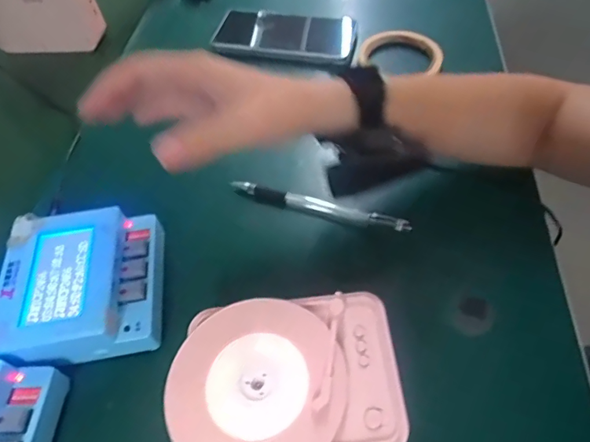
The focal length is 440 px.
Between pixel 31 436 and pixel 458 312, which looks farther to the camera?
pixel 458 312

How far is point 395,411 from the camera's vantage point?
0.825 ft

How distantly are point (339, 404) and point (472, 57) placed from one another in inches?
26.78

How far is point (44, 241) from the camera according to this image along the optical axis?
0.333 m

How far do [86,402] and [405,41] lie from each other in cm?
47.2

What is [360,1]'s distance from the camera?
738 millimetres

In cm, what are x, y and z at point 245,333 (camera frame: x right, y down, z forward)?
(-3.0, 6.9, 27.9)

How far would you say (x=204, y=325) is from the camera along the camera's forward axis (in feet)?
0.929

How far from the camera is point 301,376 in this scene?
0.852ft

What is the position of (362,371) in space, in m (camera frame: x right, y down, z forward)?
(0.040, 0.090, 0.265)

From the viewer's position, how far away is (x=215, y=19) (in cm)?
63.3

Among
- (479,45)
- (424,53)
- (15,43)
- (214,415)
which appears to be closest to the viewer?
(214,415)

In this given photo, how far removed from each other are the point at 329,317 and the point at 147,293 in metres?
0.132

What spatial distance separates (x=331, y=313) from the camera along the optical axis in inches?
10.89

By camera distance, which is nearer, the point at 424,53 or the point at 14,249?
the point at 14,249

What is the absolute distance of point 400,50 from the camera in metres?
0.514

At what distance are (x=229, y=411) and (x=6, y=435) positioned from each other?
0.433ft

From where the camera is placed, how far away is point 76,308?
302 millimetres

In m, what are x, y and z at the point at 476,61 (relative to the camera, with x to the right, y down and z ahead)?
(0.315, -0.277, 0.742)

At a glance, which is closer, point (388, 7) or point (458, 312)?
point (458, 312)

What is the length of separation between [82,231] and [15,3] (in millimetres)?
356

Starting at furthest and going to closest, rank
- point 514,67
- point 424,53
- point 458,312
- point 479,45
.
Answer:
point 514,67, point 479,45, point 424,53, point 458,312

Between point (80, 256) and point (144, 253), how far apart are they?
0.139 feet
